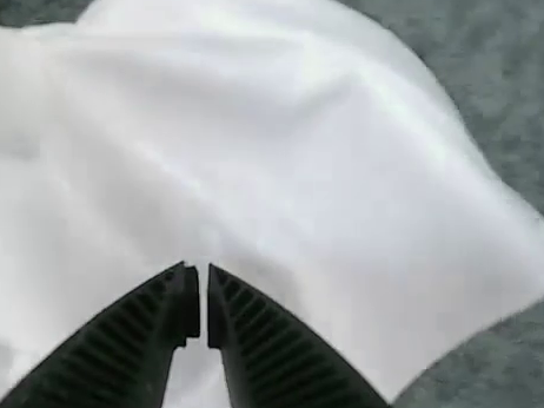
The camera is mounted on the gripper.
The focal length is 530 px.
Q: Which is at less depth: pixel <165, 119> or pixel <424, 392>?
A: pixel <165, 119>
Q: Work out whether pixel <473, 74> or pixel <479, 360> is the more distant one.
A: pixel <479, 360>
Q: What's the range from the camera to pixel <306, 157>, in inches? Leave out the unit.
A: 5.4
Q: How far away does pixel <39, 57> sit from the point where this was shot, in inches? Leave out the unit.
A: 4.9
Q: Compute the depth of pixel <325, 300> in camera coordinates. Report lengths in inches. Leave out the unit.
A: 6.0
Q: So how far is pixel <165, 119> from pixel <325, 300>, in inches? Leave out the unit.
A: 2.6
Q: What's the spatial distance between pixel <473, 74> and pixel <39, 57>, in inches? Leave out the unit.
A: 4.1
